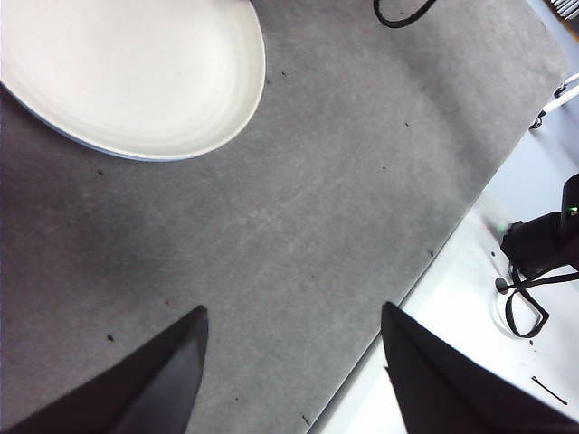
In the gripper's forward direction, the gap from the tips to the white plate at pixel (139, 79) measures 24.9 cm.
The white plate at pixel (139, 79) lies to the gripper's left.
